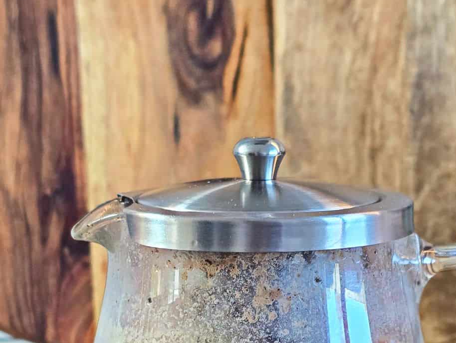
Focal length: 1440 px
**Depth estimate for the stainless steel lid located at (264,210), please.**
The camera is 49.2 cm from the stainless steel lid located at (264,210).

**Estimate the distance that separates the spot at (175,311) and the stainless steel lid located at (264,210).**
Best guess: 4.7 cm.

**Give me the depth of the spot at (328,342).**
Maybe 49.7 cm.

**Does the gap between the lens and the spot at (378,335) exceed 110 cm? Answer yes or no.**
no

